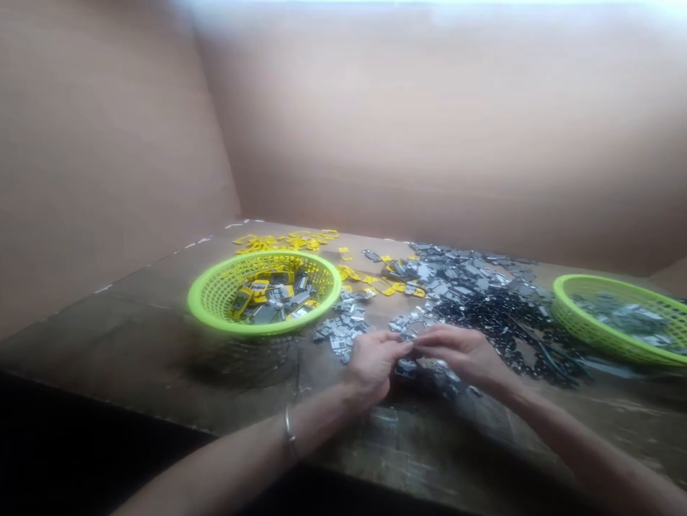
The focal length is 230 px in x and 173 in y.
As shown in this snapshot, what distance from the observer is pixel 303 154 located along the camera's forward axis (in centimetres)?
59.6

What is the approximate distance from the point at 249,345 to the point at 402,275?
338 mm

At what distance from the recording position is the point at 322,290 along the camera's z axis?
445 millimetres

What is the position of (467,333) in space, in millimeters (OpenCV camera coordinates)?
(142, 114, 251)

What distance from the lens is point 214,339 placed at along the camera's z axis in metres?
0.351

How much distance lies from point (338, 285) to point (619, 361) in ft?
1.619

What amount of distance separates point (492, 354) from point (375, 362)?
125 millimetres

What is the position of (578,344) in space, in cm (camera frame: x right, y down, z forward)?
(40.2, 19.5, 37.1)

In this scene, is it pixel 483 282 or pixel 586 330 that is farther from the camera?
pixel 483 282

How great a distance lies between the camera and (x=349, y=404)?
218 mm

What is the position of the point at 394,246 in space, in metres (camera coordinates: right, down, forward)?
(0.150, -0.043, 0.649)

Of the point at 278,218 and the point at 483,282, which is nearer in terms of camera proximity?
the point at 483,282

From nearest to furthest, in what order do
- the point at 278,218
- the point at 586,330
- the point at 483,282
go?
1. the point at 586,330
2. the point at 483,282
3. the point at 278,218

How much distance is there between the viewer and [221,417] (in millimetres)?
261

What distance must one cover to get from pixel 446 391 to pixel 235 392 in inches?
10.48

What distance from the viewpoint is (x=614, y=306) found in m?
0.431

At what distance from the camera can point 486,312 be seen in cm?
41.6

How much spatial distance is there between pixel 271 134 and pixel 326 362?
0.690 meters

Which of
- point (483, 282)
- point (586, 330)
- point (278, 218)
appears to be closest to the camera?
point (586, 330)

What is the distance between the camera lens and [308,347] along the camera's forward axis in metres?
0.343

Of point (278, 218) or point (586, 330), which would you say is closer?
point (586, 330)

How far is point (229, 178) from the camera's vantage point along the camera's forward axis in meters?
0.645

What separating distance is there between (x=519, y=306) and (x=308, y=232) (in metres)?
0.575
